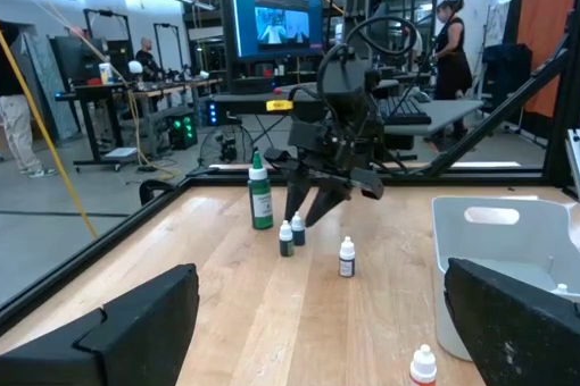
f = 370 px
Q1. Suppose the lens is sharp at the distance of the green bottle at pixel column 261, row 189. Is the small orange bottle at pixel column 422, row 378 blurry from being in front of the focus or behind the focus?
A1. In front of the focus

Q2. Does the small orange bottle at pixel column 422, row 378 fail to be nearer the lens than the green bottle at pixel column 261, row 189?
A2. No

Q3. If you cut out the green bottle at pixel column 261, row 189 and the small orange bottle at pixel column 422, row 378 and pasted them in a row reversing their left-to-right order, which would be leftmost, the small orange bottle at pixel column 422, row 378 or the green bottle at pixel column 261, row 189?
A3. The small orange bottle

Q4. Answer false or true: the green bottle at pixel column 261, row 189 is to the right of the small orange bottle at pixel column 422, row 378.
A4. False

